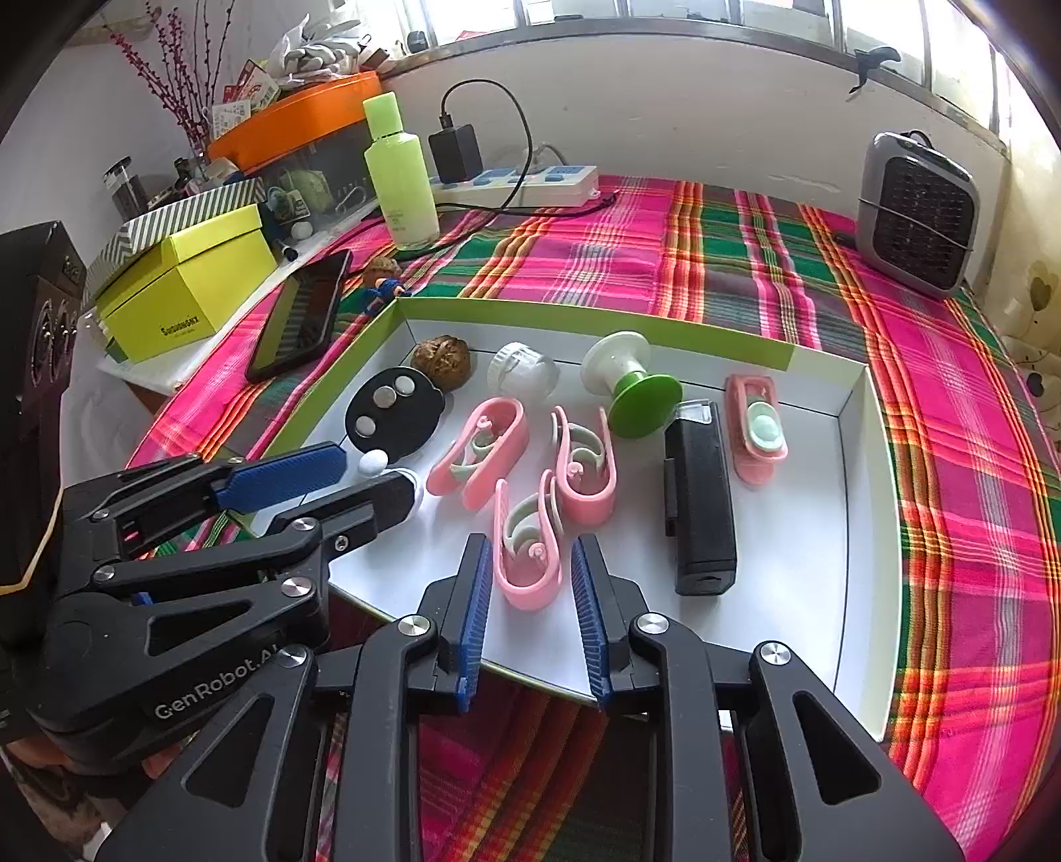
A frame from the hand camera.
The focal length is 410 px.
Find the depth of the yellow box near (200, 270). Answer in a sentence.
The distance from the camera to the yellow box near (200, 270) is 304 millimetres.
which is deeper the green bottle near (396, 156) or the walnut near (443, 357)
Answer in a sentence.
Between the green bottle near (396, 156) and the walnut near (443, 357), the greater distance from the camera belongs to the green bottle.
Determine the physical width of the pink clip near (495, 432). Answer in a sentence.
From the image, the width of the pink clip near (495, 432) is estimated at 24 millimetres.
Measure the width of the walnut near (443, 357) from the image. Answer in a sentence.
The walnut near (443, 357) has a width of 29 millimetres.
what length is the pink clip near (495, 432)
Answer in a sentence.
Tip to tip, the pink clip near (495, 432) measures about 42 millimetres.
